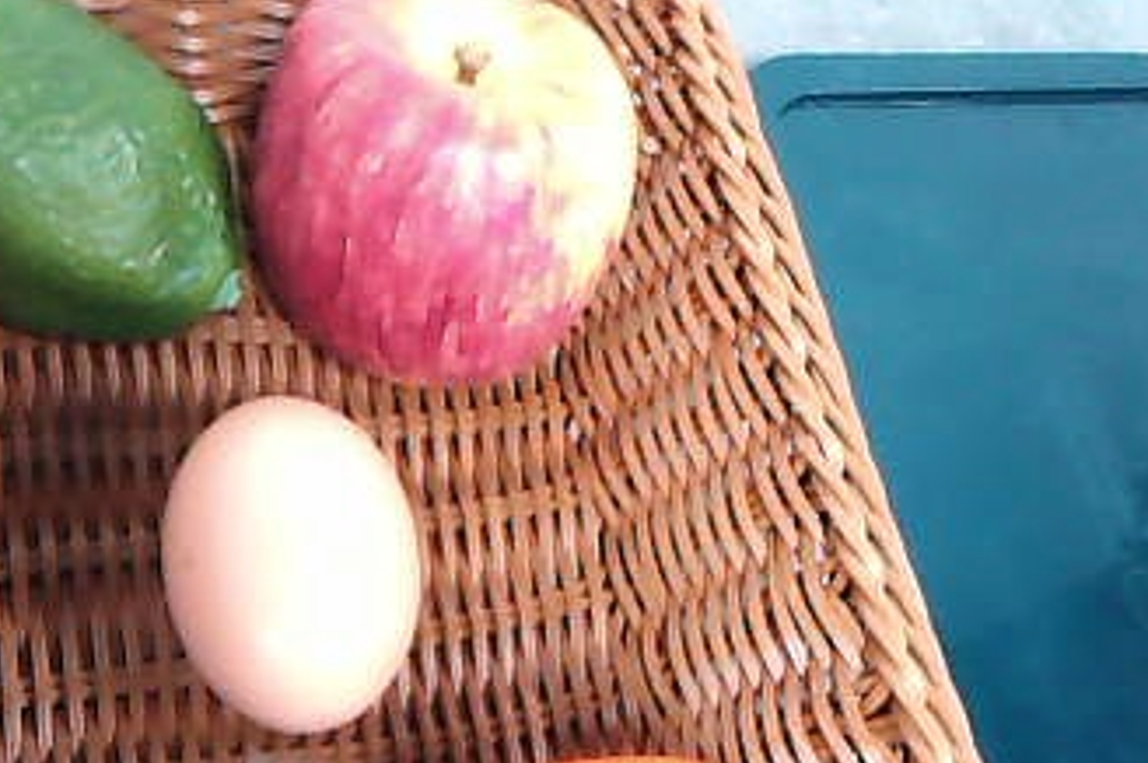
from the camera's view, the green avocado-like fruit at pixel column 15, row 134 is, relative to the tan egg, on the left.
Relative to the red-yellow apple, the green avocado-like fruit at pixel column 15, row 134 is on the left in the image.
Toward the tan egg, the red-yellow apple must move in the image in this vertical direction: down.
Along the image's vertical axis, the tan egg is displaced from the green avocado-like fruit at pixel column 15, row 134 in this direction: down.
